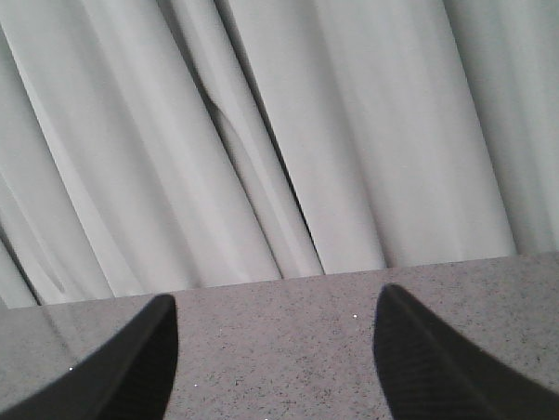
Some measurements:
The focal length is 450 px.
Question: Order the point at 279,210 and the point at 261,357 by distance to the camera: which is closest? Tell me briefly.
Answer: The point at 261,357 is in front.

Question: Order the point at 191,271 and the point at 475,201 by distance to the camera: which is closest? Tell me briefly.
Answer: The point at 475,201 is in front.

Question: Order the point at 147,413 and the point at 56,2 by distance to the camera: which is closest? Tell me briefly.
Answer: The point at 147,413 is in front.

Question: What's the spatial distance between the point at 147,413 and the point at 56,2? Tell me briefly.
Answer: ~72.8 centimetres

Question: Compute the depth of the point at 350,28 in camera coordinates. Tell me briefly.
Answer: 55.9 centimetres, roughly.

Question: Any idea how far the point at 191,271 is from the point at 475,201? Tell me briefly.
Answer: Estimated: 48.6 centimetres.

Question: Please determine how far apart the point at 261,357 and the point at 350,28 are. Tell me briefly.
Answer: Best guess: 41.9 centimetres.

